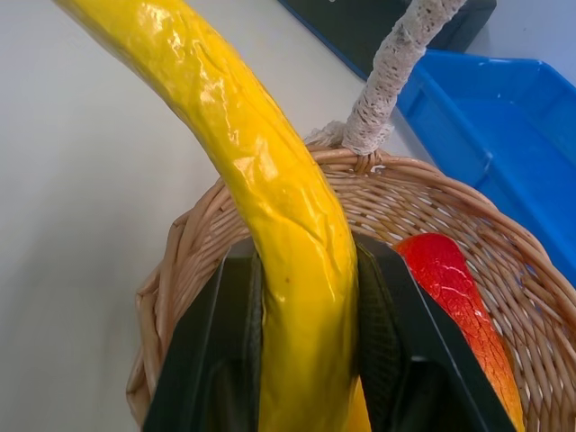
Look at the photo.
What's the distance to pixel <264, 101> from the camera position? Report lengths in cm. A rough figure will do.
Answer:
8 centimeters
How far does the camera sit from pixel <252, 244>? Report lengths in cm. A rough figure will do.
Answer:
8 centimeters
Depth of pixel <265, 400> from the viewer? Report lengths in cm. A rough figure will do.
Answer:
7 centimeters
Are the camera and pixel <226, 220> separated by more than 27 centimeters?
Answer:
No
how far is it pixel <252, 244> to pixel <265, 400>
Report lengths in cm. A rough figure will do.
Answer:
3 centimeters
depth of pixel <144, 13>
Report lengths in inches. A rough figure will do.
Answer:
3 inches
